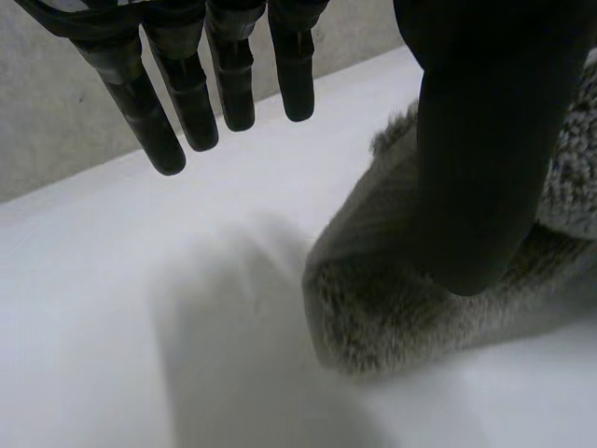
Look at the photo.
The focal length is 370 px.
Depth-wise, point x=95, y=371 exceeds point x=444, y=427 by 0.072 m.
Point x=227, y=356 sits 0.277 m from the camera.
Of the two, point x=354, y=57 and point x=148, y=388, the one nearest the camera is point x=148, y=388.
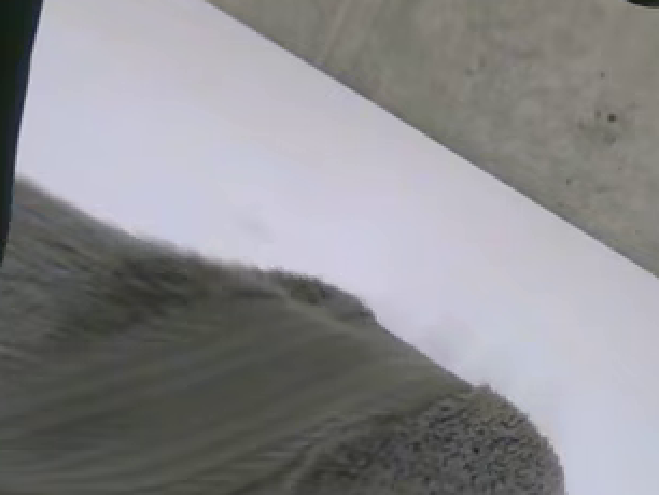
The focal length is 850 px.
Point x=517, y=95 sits 0.583 m from the camera.
